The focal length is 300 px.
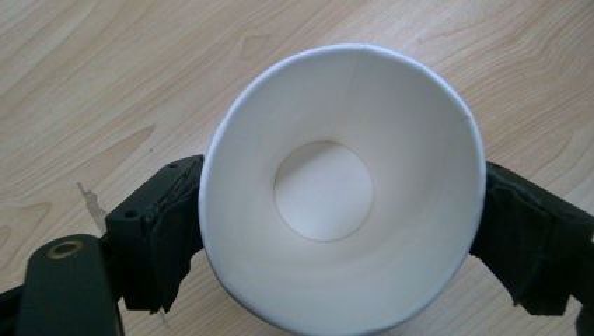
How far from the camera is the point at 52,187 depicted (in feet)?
0.554

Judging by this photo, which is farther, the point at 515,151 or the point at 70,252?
the point at 515,151

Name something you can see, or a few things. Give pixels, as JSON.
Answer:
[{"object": "cup", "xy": [336, 190]}]

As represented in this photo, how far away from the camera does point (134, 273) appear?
67mm

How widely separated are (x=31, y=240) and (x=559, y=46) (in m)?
0.318

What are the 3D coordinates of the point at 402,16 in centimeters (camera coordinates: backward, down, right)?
(-17.6, -8.8, 6.3)

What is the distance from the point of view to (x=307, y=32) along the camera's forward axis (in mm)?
176

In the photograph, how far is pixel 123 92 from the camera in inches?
6.83

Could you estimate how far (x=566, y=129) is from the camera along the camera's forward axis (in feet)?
0.555

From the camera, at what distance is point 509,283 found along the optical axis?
0.244 ft

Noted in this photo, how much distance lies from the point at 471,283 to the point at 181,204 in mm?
160

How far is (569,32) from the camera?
17.4cm

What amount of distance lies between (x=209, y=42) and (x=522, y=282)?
17.8 centimetres

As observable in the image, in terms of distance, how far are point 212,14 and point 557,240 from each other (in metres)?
0.187

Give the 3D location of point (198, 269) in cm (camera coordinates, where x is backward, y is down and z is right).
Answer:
(-16.5, 5.6, -5.3)

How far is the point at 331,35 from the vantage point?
0.576 feet

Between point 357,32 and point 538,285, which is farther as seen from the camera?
point 357,32
